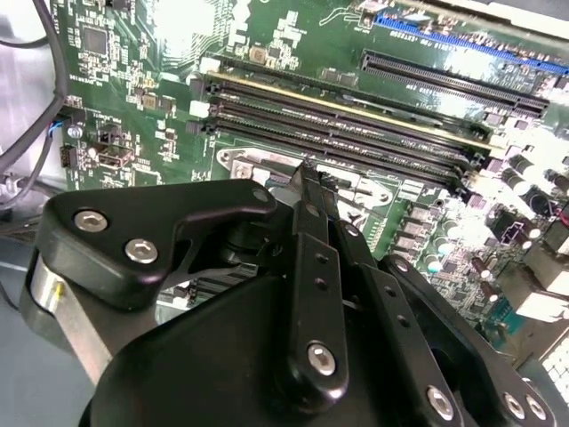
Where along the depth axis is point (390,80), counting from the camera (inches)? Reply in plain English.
Depth: 6.8 in.

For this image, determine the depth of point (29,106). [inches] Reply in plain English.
Around 8.2 in.

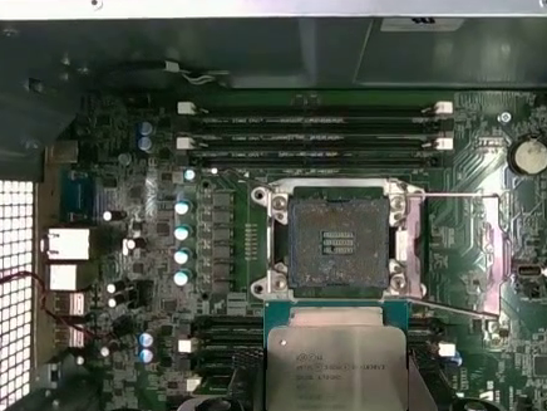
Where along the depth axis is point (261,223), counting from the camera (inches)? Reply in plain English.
Depth: 11.8 in.

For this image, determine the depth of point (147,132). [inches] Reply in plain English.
Around 11.7 in.

